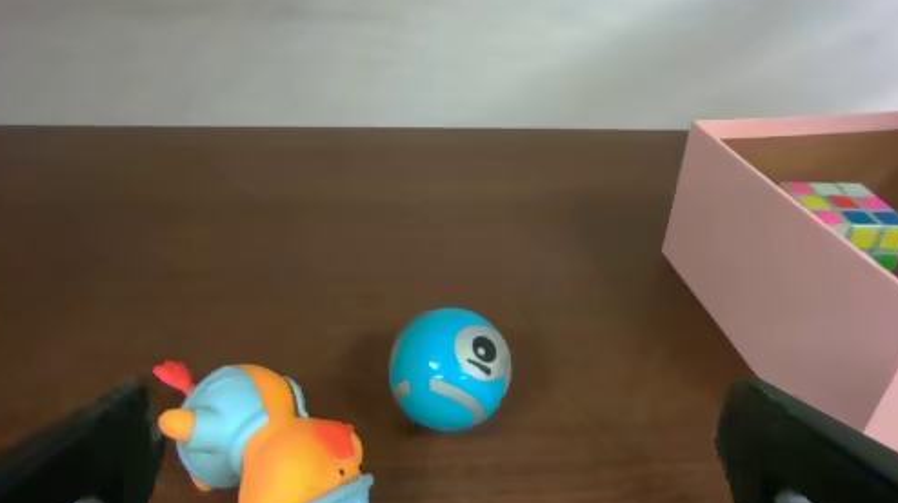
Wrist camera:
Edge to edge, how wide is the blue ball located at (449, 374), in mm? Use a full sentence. A grasp on the blue ball located at (449, 374) requires a jaw opening of about 55 mm.
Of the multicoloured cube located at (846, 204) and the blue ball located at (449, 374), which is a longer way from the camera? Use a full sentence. In this photo, of the multicoloured cube located at (846, 204) and the blue ball located at (449, 374), the more distant one is the multicoloured cube.
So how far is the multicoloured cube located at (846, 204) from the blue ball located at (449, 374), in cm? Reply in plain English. Straight-line distance, the multicoloured cube located at (846, 204) to the blue ball located at (449, 374): 28.6 cm.
